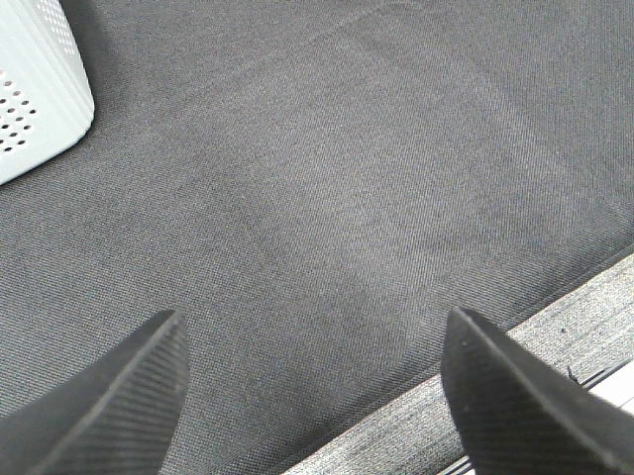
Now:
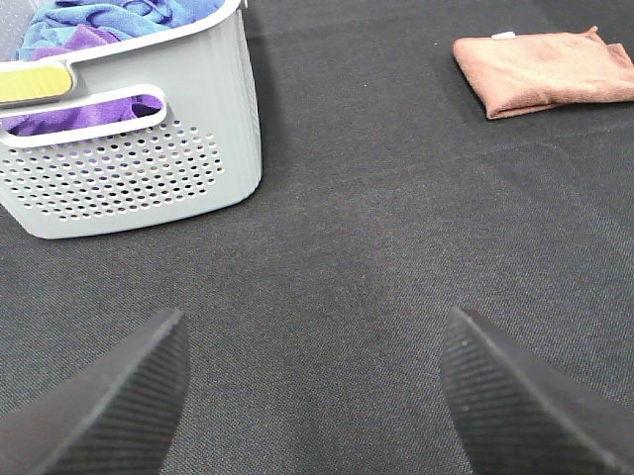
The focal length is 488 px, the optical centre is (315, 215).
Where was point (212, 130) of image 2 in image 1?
[0, 66]
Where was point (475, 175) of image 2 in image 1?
[337, 53]
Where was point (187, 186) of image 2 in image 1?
[1, 142]
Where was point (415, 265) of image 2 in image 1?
[294, 170]
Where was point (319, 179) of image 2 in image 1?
[167, 93]
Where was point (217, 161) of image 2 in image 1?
[26, 103]
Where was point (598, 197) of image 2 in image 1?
[462, 51]
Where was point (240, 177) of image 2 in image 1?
[65, 114]
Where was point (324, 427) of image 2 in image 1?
[236, 364]
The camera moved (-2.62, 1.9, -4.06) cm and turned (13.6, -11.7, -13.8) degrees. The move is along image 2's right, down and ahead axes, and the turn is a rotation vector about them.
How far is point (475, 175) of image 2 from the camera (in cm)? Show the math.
In image 1: (337, 53)
Lens distortion: small
With the camera's turn undone = (337, 53) rotated by (-13.6, 11.7, 13.8) degrees = (460, 192)
Shift in y = 192 − 175 = 17 px
Pixels from centre = 192 − 215 = -23 px
Depth = (focal length × move down − pixels from centre × move ahead) / shift = (488 × 1.9 − (-23) × (-4.06)) / 17 = (927.2 − 93.38) / 17 = 833.82 / 17 = 49.0 cm
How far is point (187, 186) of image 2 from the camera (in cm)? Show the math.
In image 1: (1, 142)
Lens distortion: small
With the camera's turn undone = (1, 142) rotated by (-13.6, 11.7, 13.8) degrees = (141, 206)
Shift in x = 141 − 187 = -46 px
Pixels from centre = 141 − 315 = -174 px
Depth = (focal length × move right − pixels from centre × move ahead) / shift = (488 × (-2.62) − (-174) × (-4.06)) / (-46) = (-1278.56 − 706.44) / (-46) = -1985 / (-46) = 43.2 cm
